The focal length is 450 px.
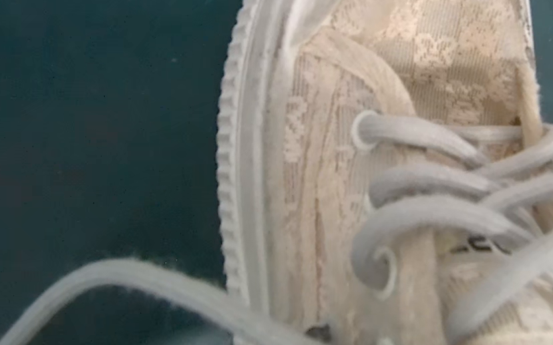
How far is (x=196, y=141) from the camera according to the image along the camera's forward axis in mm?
149

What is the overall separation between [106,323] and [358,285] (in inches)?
3.36

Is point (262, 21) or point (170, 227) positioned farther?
point (170, 227)

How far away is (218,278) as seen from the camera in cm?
15.1

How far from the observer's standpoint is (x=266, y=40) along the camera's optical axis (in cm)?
11.7

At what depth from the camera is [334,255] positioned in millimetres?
98

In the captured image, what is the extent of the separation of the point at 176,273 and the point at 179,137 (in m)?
0.037

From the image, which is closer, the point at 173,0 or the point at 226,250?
the point at 226,250

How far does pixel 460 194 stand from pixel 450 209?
0.034 ft

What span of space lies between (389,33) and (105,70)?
0.269 feet

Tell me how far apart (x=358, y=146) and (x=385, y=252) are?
0.089 feet

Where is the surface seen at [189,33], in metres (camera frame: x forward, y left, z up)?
(0.148, 0.025, 0.041)

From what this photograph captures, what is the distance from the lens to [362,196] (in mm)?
98

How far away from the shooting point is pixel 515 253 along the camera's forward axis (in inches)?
3.13

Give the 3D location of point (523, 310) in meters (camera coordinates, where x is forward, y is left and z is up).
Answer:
(0.073, -0.042, -0.023)

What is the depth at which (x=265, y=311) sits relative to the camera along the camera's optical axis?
113 millimetres

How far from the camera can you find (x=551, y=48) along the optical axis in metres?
0.176

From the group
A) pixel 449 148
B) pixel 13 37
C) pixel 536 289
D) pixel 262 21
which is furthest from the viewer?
pixel 13 37

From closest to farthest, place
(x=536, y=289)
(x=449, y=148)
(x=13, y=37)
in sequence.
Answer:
1. (x=536, y=289)
2. (x=449, y=148)
3. (x=13, y=37)

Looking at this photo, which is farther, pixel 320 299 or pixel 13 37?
pixel 13 37

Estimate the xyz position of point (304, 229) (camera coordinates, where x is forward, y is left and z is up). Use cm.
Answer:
(10.5, -0.7, -1.2)

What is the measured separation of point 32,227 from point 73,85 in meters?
0.037

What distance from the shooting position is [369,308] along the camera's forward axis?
8.2 centimetres
